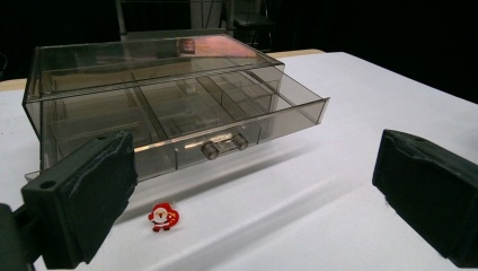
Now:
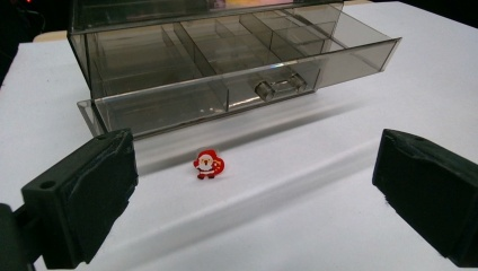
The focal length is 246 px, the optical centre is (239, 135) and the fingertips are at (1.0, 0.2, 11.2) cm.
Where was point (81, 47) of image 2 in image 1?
[36, 113]
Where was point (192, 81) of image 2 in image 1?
[142, 148]
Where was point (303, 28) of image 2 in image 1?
[252, 86]
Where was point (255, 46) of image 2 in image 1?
[208, 103]
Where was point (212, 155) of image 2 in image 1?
[166, 208]
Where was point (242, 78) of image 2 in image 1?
[190, 140]
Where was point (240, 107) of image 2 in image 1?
[189, 165]
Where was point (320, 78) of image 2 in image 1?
[264, 133]
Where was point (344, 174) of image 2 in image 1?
[293, 218]
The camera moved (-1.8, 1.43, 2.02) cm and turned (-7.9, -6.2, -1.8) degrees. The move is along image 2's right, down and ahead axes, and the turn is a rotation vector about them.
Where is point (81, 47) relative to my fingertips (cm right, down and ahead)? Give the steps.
In image 1: (36, 113)
Lens distortion: small
Corrected for the turn = (36, 113) rotated by (7.9, 6.2, 1.8) degrees = (75, 76)
Parallax in y = 76 - 47 = 29 px
Pixels from centre = 76 - 135 = -59 px
Depth = (focal length · move down - pixels from centre · move ahead) / parallax = (246 · 1.43 - (-59) · 2.02) / 29 = (351.78 - (-119.18)) / 29 = 470.96 / 29 = 16.2 cm
Right of the camera = (x - centre x) · depth / focal length = (81 - 239) · 16.2 / 246 = -10.4 cm
Down from the camera = (y - centre y) · depth / focal length = (47 - 135) · 16.2 / 246 = -5.8 cm
From the fingertips = (right, down, depth) - fingertips = (-10.4, -5.8, 16.2) - (1.0, 0.2, 11.2) = (-11.4, -6.0, 5.0) cm
Between the fingers? no
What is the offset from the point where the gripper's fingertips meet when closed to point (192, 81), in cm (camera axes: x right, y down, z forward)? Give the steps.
In image 1: (142, 148)
Lens distortion: small
Corrected for the turn = (142, 148) rotated by (7.9, 6.2, 1.8) degrees = (172, 112)
Parallax in y = 112 - 81 = 31 px
Pixels from centre = 112 - 135 = -23 px
Depth = (focal length · move down - pixels from centre · move ahead) / parallax = (246 · 1.43 - (-23) · 2.02) / 31 = (351.78 - (-46.46)) / 31 = 398.24 / 31 = 12.8 cm
Right of the camera = (x - centre x) · depth / focal length = (192 - 239) · 12.8 / 246 = -2.4 cm
Down from the camera = (y - centre y) · depth / focal length = (81 - 135) · 12.8 / 246 = -2.8 cm
From the fingertips = (right, down, depth) - fingertips = (-2.4, -2.8, 12.8) - (1.0, 0.2, 11.2) = (-3.4, -3.0, 1.6) cm
Between the fingers? no
